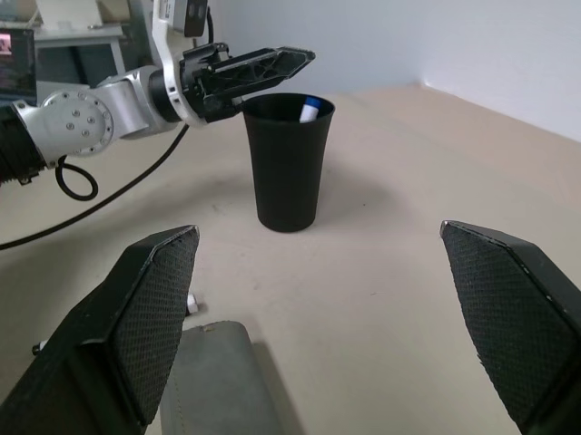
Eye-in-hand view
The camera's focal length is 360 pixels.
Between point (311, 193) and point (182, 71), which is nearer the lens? Point (182, 71).
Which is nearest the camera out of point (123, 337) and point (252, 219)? Point (123, 337).
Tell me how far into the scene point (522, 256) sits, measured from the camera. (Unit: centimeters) 7.2 centimetres.
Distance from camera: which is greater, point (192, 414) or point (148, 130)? Point (148, 130).
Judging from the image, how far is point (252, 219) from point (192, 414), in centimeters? 20.3 centimetres.
